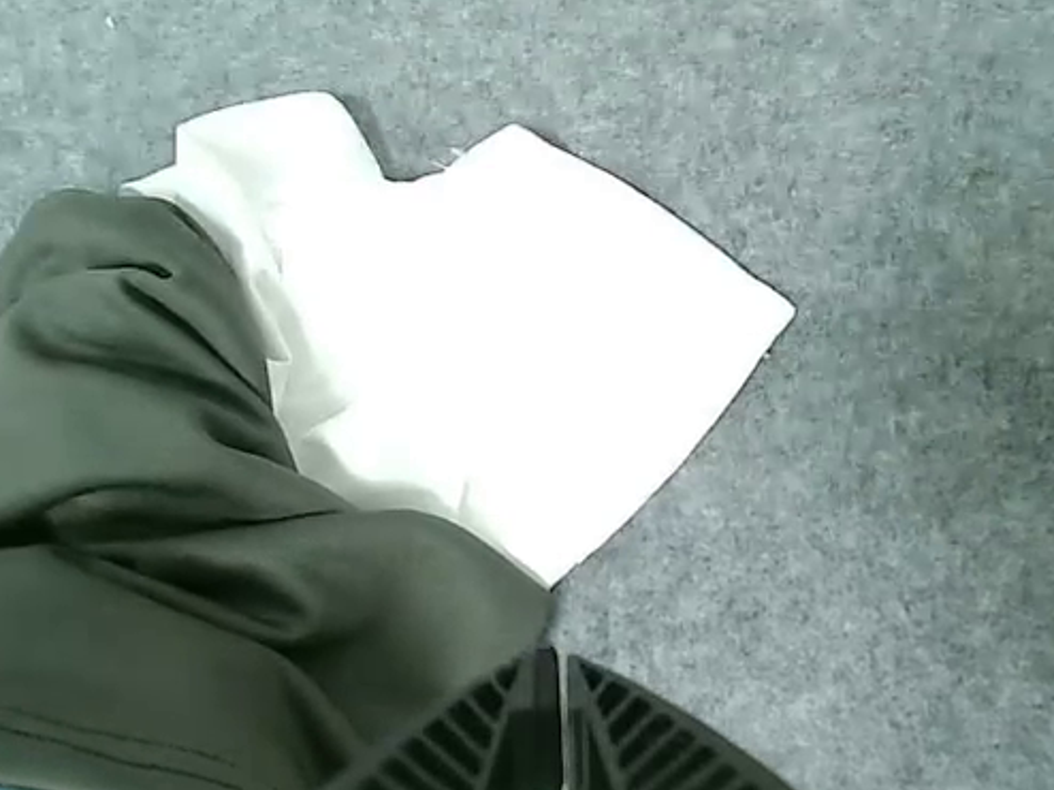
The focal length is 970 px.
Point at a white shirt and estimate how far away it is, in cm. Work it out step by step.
Pixel: (513, 361)
Edge pixels: (187, 124), (670, 475)
Span in the image = sqrt((670 - 187)^2 + (475 - 124)^2) = 597 px
True span: about 17.1 cm
Depth = focal length * true span / span in the image = 970 * 17.1 / 597 = 27.8 cm
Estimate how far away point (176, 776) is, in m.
0.191
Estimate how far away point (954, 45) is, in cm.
25.6
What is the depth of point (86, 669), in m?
0.195
